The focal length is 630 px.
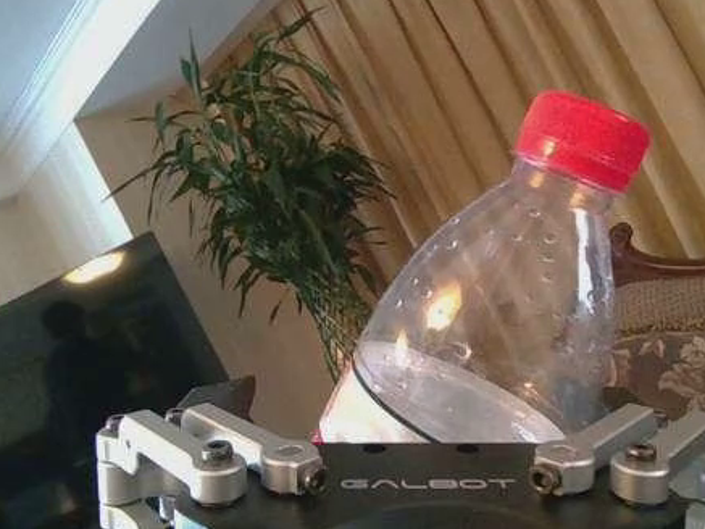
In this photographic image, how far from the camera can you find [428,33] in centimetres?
247.5

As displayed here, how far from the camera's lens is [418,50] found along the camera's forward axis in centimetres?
252.8

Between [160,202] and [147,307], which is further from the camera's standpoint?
[160,202]

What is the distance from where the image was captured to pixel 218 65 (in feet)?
10.201

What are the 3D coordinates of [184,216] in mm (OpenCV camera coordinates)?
(-792, -228, 3011)

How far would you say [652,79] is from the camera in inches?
79.60

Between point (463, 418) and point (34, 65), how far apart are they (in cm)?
303.0

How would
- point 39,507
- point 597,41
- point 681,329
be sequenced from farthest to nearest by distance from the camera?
point 39,507 → point 597,41 → point 681,329

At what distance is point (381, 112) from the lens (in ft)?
8.972

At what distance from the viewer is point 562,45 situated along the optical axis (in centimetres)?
216.9

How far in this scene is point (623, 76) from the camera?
207.7 centimetres

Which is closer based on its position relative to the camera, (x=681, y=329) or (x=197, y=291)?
(x=681, y=329)

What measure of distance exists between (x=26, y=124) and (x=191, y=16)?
113.8 centimetres

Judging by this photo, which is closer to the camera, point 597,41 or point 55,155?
point 597,41

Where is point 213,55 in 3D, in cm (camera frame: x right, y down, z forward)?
(-64.6, -97.9, 293.3)

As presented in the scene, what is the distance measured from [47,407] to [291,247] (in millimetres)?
1162

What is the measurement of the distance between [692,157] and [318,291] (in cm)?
135.7

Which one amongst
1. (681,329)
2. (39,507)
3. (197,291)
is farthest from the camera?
(197,291)

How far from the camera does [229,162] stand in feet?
7.423

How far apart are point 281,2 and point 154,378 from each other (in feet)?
5.765

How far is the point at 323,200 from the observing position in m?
2.230

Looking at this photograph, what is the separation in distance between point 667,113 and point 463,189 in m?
0.835

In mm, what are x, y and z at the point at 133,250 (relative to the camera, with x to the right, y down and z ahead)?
(-880, -58, 2566)
